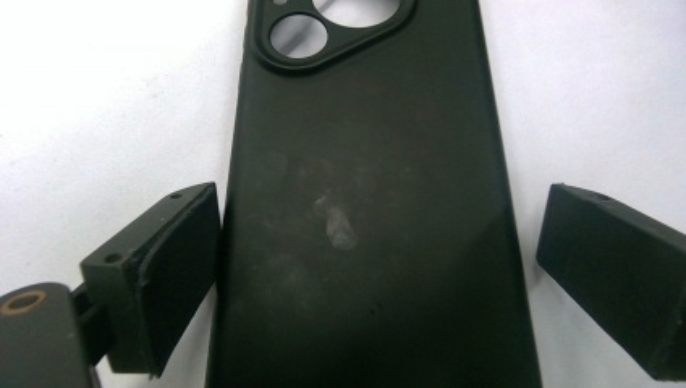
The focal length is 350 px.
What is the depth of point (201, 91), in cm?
11.6
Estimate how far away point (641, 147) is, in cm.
11.0
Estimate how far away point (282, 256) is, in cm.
8.8
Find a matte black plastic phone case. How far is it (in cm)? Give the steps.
Location: (372, 291)
Endpoints: (228, 194), (508, 194)
Span in the image = 508 - 228 = 280 px
Real span ≈ 7.4 cm
Depth = focal length × real span / span in the image = 350 × 7.4 / 280 = 9.2 cm
